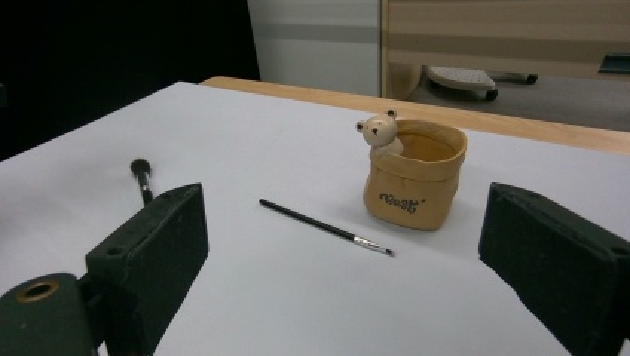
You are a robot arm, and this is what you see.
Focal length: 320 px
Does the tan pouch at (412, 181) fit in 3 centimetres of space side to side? No.
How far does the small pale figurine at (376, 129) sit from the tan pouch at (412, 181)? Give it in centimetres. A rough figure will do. I get 5 centimetres.
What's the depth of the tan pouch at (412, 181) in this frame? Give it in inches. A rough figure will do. Maybe 10 inches.
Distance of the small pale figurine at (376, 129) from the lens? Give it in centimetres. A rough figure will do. 25 centimetres or so.
